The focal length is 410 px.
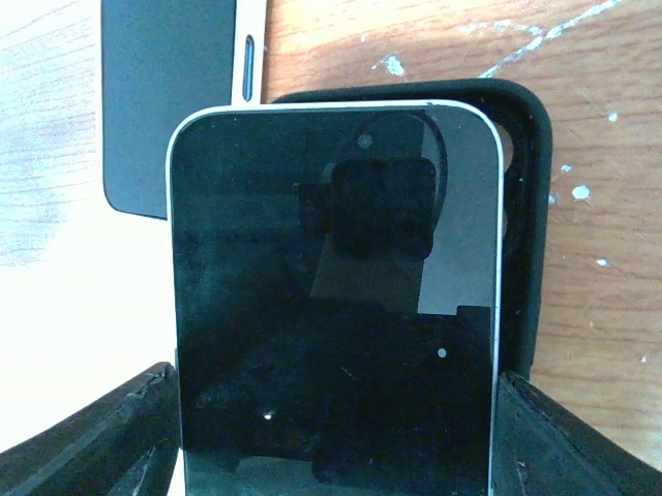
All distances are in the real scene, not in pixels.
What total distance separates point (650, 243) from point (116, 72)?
175mm

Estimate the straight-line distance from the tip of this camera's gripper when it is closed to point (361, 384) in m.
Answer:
0.008

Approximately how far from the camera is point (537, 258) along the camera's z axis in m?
0.096

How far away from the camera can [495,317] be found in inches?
3.39

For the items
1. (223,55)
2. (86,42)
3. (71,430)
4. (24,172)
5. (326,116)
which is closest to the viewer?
(71,430)

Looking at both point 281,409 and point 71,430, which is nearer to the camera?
point 71,430

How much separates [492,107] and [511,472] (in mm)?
82

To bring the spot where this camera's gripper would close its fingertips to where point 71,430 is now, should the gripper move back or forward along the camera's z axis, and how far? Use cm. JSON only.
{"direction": "back", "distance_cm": 3.4}

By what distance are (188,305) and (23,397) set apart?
0.223 metres

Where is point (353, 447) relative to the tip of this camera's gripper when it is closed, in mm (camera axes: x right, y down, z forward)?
(4, 13, -5)

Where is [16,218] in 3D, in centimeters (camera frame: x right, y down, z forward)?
(-17.3, -1.5, 22.0)

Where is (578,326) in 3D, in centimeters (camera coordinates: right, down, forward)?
(5.9, 1.9, 9.6)

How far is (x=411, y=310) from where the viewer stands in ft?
0.286

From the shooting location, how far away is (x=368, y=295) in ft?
0.289

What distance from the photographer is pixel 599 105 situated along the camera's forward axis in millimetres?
90

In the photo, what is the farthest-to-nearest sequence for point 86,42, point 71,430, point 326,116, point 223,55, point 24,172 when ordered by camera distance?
point 24,172 → point 86,42 → point 223,55 → point 326,116 → point 71,430

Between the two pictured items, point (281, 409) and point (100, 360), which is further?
point (100, 360)

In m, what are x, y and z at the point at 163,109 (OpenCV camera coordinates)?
(-0.058, -0.048, 0.139)

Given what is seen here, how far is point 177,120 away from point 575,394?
5.59 inches

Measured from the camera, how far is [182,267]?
0.091m

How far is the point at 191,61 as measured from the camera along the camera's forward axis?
5.14 inches

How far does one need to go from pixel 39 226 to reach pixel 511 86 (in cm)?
22.8

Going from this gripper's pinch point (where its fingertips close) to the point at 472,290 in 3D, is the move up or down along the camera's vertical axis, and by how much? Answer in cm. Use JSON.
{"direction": "up", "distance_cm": 2.3}

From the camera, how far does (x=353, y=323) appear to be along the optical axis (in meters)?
0.089

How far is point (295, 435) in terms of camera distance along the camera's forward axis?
0.092 meters

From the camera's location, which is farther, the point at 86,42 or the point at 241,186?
the point at 86,42

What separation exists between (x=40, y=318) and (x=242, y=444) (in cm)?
18.6
